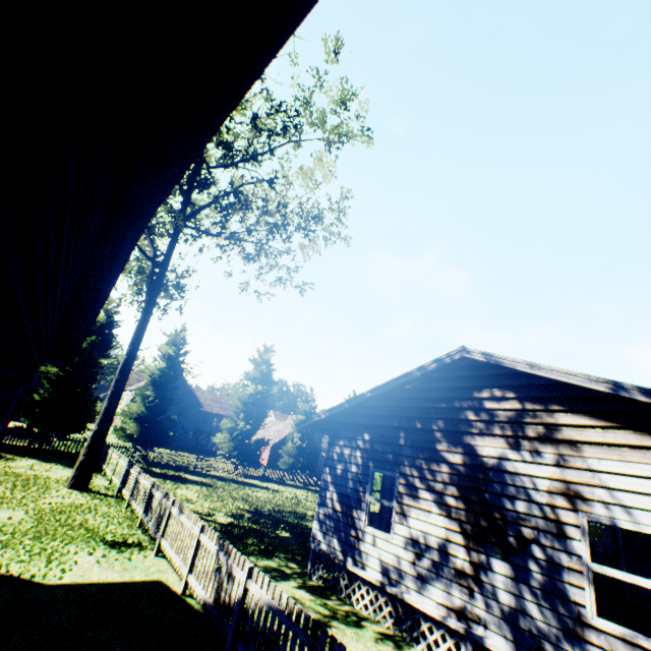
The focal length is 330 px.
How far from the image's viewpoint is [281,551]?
11.7 m

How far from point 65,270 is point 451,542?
8.70m

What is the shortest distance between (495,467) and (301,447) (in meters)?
33.5

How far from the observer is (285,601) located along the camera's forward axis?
16.4 ft

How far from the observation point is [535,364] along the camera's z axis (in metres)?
6.70

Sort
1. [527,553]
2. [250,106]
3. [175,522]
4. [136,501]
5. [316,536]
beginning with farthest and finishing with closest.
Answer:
1. [250,106]
2. [136,501]
3. [316,536]
4. [175,522]
5. [527,553]

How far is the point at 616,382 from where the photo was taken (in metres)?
5.61

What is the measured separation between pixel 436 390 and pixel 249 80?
8.57 meters

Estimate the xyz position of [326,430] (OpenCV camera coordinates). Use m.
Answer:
(0.02, 4.06, 12.56)

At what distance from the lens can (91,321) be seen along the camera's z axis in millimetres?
7688

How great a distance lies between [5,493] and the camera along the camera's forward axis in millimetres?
11336

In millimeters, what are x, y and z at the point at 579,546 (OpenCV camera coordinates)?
(4395, 3831, 5637)

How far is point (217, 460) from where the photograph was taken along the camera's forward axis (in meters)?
29.6

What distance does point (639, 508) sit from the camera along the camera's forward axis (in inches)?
208

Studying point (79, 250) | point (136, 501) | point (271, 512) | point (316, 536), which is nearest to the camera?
point (79, 250)

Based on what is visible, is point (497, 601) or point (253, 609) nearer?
point (253, 609)

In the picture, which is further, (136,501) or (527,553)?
(136,501)

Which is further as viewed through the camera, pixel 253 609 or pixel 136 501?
pixel 136 501

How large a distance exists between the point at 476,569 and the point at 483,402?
11.2ft

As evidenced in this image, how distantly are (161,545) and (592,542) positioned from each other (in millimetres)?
24315

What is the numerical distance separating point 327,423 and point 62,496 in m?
10.7

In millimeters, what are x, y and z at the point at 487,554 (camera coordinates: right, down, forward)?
(3285, 4644, 6590)

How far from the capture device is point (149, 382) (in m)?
29.2
